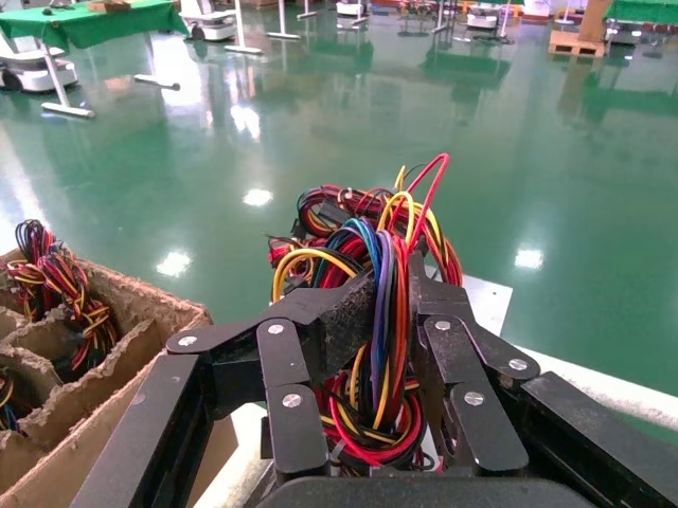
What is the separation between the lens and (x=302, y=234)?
405 millimetres

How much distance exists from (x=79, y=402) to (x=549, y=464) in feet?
1.367

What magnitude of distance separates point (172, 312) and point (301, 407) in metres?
0.381

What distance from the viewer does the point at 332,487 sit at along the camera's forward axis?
63mm

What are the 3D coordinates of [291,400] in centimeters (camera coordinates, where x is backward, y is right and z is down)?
(-8.9, -0.9, 2.8)

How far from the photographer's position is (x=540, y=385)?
0.092 meters

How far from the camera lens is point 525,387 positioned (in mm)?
92

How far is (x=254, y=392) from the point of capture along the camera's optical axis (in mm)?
116

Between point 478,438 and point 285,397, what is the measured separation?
37 millimetres

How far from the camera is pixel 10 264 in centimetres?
46.6

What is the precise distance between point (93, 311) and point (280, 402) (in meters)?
0.447

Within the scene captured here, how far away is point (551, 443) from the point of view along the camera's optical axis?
87 mm

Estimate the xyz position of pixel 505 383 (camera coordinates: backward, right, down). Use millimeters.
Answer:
(-96, 35, 28)

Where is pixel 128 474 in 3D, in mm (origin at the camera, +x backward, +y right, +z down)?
(-73, -33, 35)

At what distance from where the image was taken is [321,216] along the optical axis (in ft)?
1.273

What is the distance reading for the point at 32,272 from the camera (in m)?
0.473
